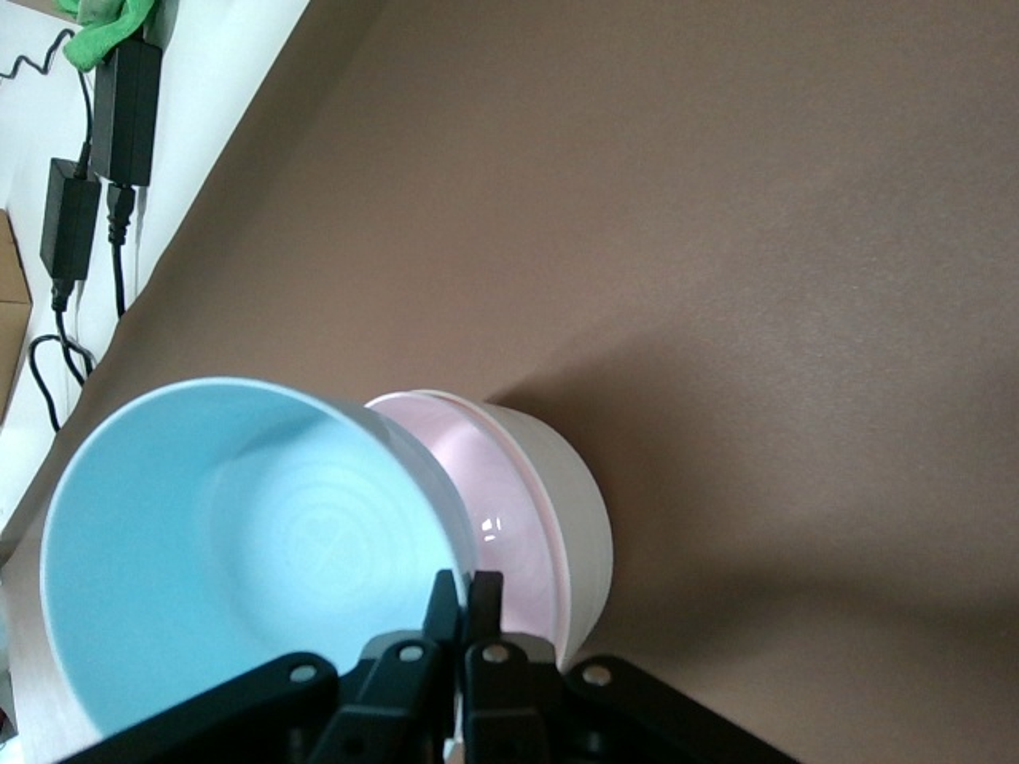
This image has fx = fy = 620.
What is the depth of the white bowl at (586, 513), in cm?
21.6
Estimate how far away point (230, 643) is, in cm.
19.1
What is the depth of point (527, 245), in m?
0.252
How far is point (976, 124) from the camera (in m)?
0.156
